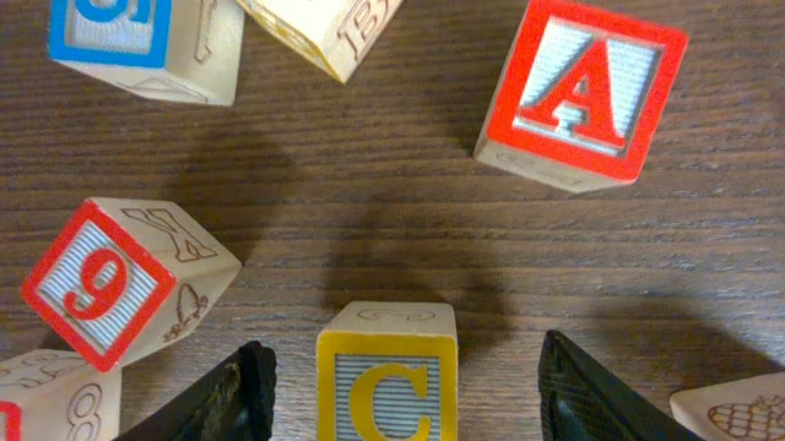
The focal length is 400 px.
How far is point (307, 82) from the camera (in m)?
0.118
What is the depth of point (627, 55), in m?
0.077
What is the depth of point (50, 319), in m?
0.094
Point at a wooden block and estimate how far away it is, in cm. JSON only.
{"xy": [590, 69], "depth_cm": 7.7}
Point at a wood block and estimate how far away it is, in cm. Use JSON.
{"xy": [58, 396], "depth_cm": 10.5}
